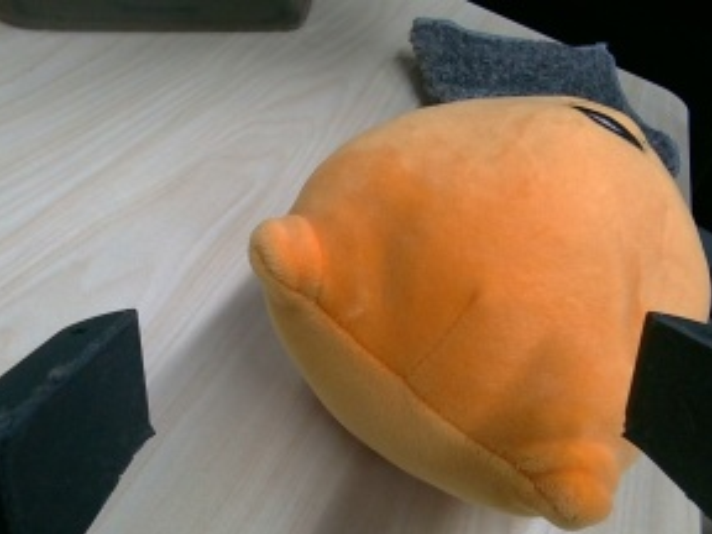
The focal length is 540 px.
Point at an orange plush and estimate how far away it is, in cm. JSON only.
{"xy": [483, 285], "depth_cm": 12.2}
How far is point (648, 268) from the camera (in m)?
0.14
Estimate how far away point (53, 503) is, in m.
0.07
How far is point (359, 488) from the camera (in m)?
0.18
